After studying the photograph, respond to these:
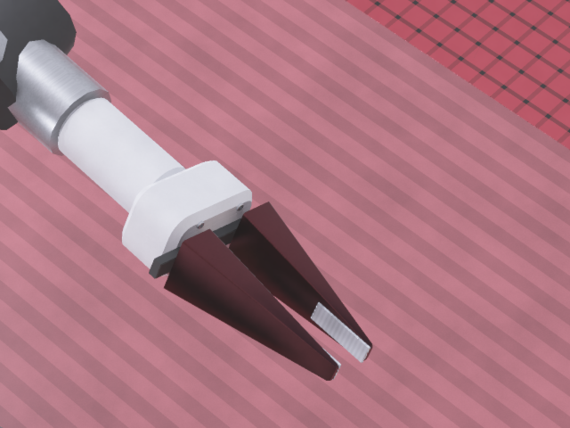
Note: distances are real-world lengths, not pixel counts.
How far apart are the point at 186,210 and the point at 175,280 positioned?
0.039m

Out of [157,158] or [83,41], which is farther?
[83,41]

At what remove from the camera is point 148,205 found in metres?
1.046

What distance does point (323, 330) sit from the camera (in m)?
1.056

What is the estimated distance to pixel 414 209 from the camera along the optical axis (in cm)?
144.1

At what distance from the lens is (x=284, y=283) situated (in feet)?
3.493

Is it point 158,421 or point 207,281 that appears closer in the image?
point 207,281

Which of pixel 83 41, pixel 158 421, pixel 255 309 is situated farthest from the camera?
pixel 83 41

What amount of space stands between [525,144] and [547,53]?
51.83 inches

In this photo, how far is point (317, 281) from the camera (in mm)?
1056

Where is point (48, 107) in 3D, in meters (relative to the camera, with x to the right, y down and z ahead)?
(-0.136, -0.061, 1.092)

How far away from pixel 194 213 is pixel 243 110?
461 millimetres

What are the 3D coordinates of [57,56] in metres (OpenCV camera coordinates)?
(-0.133, -0.092, 1.111)

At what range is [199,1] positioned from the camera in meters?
1.570

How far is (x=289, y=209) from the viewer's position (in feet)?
4.723

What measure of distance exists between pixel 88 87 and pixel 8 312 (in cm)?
32.9

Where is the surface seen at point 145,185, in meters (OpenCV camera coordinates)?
(-0.078, -0.016, 1.067)

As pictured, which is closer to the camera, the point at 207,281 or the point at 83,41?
the point at 207,281

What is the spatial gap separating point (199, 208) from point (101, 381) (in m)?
0.330

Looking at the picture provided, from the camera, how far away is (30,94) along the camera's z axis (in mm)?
1098

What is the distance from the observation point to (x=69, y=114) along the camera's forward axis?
109.4 centimetres

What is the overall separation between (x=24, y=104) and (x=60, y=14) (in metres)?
0.065

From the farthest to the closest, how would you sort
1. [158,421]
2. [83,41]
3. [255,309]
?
[83,41] > [158,421] > [255,309]
